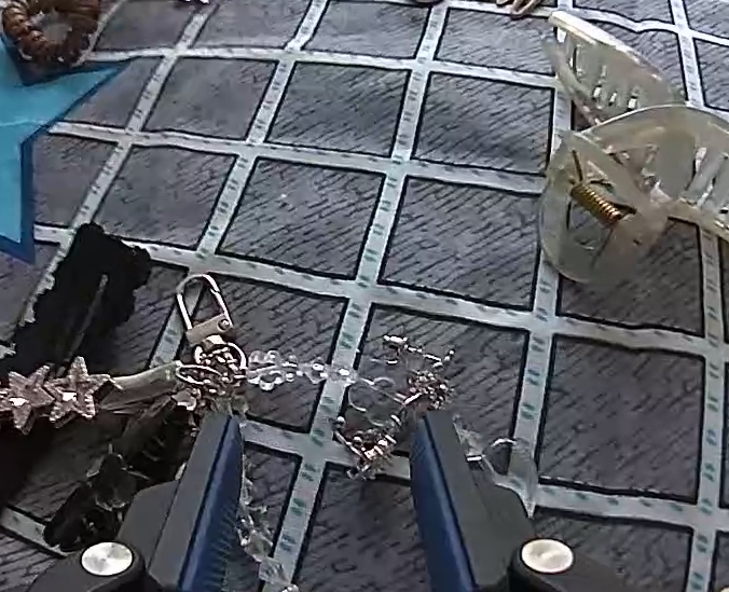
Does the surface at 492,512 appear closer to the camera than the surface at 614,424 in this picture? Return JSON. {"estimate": true}
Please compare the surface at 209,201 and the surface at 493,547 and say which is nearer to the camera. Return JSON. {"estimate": "surface at 493,547"}
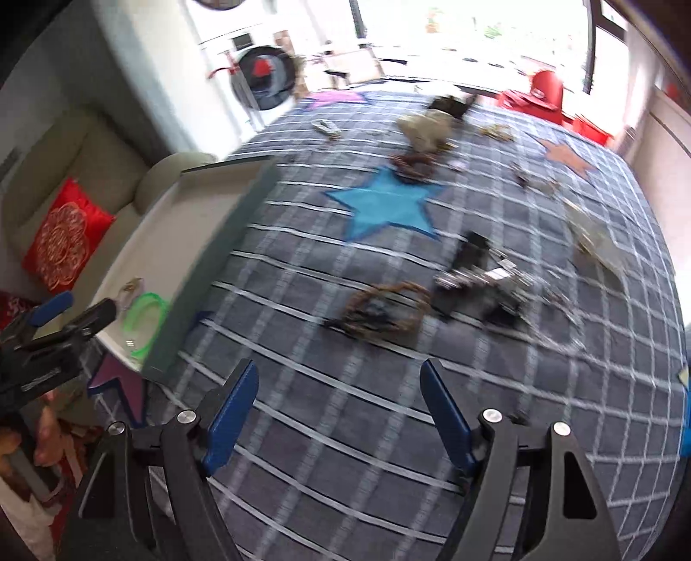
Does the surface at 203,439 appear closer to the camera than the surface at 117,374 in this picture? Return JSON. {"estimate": true}
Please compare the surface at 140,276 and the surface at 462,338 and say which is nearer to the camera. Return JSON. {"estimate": "surface at 462,338"}
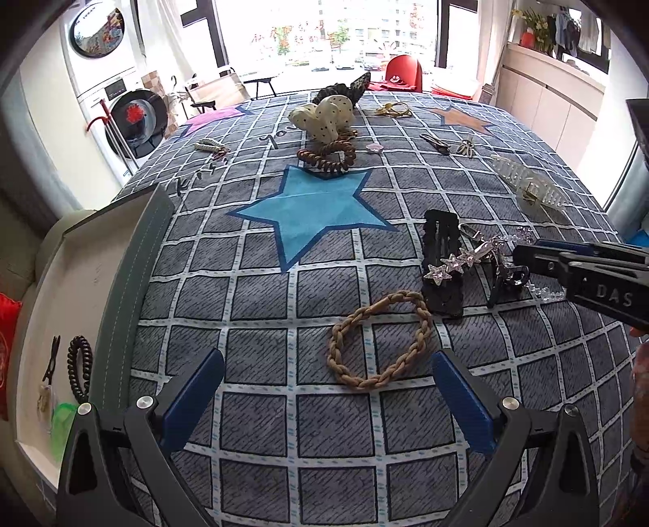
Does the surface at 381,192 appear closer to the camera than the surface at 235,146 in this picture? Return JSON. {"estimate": true}
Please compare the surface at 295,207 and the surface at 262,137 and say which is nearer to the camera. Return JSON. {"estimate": "surface at 295,207"}
